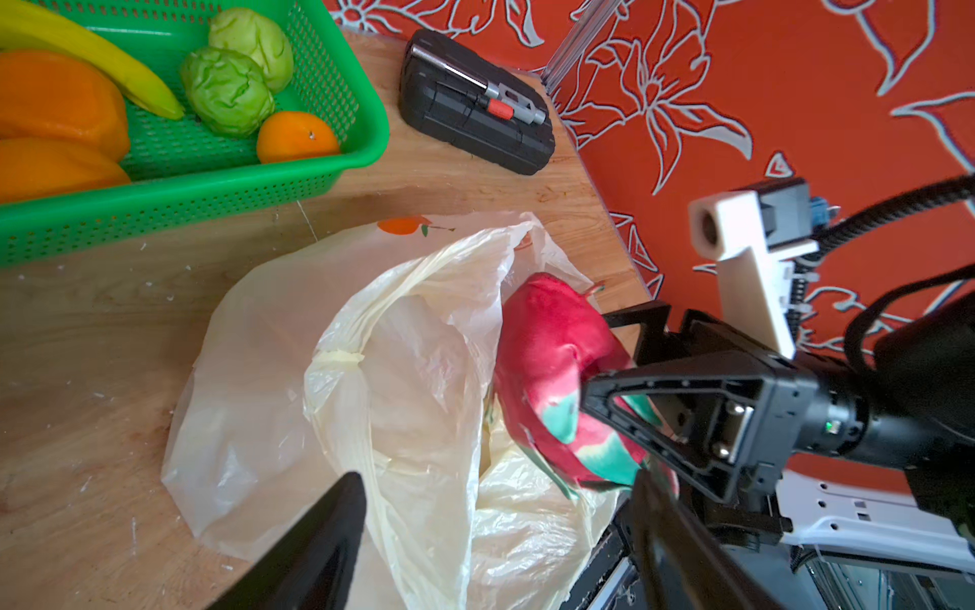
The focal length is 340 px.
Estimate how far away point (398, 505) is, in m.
0.187
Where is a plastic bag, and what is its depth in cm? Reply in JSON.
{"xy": [343, 367], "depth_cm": 20.1}
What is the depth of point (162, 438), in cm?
24.5
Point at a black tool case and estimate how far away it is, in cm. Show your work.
Position in the image: (438, 109)
Edges: (402, 68), (554, 144)
Span in pixels = sqrt((554 - 402)^2 + (144 - 68)^2) = 170 px
Real span ≈ 24.7 cm
Depth = focal length * real span / span in pixels = 340 * 24.7 / 170 = 49.4 cm
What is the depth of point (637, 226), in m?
0.751
